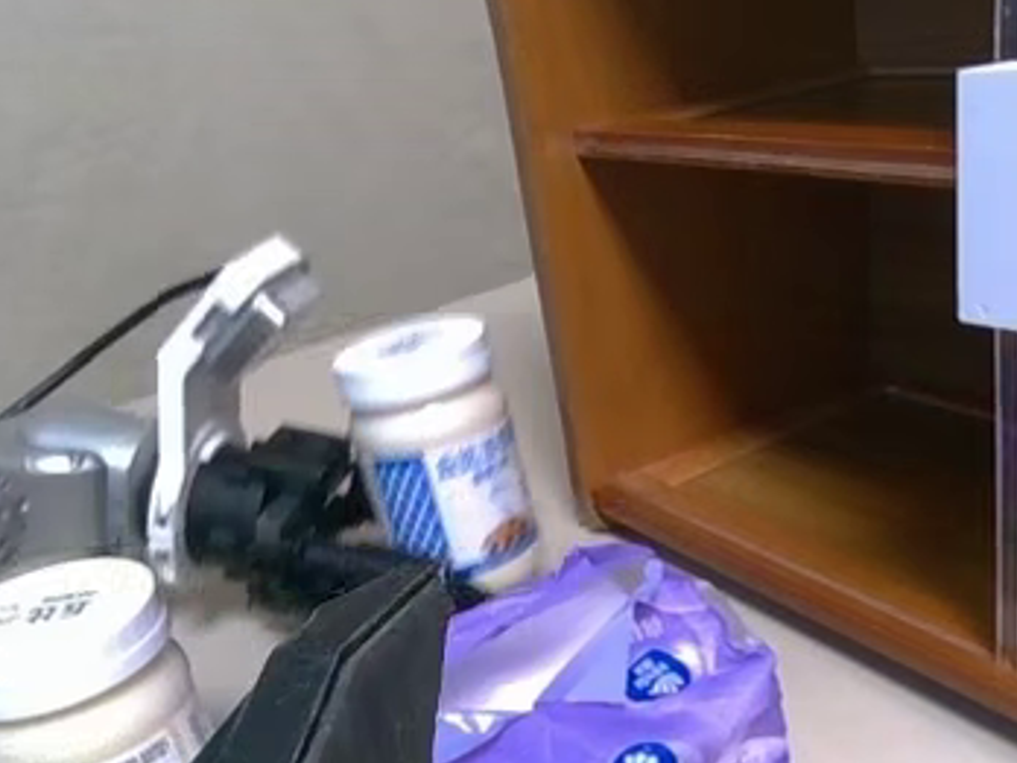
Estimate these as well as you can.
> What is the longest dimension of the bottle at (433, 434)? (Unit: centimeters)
9.9 cm
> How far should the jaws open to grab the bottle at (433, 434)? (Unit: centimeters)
5.5 cm
